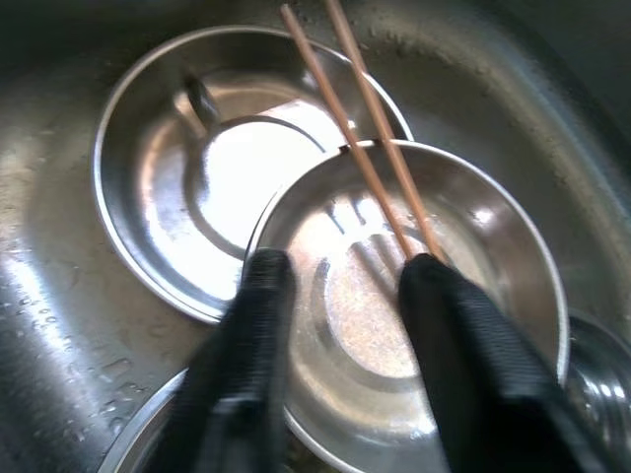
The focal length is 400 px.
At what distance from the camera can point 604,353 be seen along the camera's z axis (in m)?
0.261

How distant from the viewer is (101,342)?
0.213 metres

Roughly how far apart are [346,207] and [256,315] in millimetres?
163

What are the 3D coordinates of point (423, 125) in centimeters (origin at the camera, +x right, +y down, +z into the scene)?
(8.3, -8.1, 30.6)

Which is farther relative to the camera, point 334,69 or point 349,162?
point 334,69

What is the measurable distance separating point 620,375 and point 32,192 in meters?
0.379

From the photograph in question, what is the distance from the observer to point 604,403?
253 mm

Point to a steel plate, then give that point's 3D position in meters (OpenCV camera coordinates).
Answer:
[177,168], at (-0.085, -0.039, 0.243)

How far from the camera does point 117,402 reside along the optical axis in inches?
8.18

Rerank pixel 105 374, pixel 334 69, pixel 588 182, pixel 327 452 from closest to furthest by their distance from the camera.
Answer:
pixel 327 452, pixel 105 374, pixel 334 69, pixel 588 182

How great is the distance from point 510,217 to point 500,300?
4.9 cm

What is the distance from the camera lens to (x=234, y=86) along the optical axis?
0.259m

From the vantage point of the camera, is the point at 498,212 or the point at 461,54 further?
the point at 461,54

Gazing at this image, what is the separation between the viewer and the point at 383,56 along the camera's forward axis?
0.294 m

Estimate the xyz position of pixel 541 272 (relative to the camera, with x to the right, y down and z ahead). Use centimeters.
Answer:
(12.8, 2.3, 22.4)

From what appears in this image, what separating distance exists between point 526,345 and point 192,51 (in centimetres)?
23.4

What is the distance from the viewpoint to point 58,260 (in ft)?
0.712

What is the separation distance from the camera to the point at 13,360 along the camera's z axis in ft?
0.656

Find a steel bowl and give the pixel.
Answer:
[395,297]
